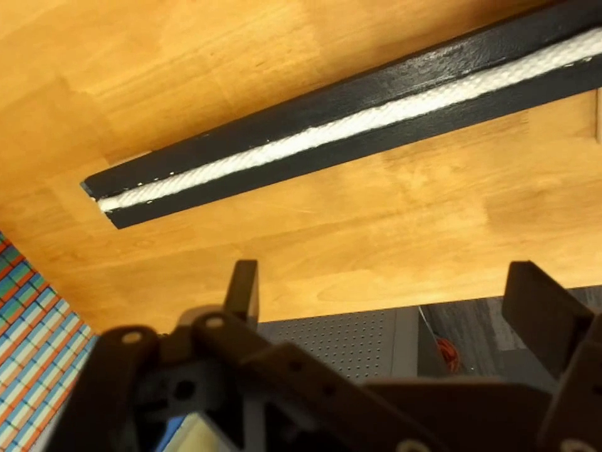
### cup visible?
No

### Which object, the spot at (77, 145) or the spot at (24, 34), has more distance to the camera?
The spot at (77, 145)

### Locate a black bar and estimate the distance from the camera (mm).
(271, 126), 406 millimetres

